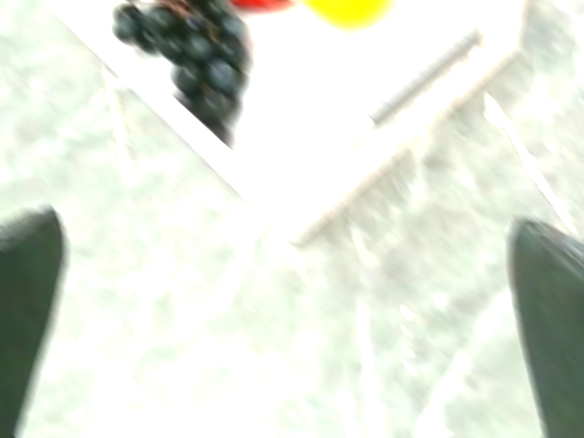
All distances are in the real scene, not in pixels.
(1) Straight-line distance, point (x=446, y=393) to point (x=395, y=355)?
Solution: About 0.03 metres.
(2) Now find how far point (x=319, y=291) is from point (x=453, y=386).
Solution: About 0.09 metres.
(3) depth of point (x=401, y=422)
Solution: About 0.40 metres.
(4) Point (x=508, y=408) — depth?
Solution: About 0.39 metres.
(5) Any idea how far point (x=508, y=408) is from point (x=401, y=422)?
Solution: About 0.05 metres.
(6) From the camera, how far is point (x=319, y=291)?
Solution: About 0.44 metres.
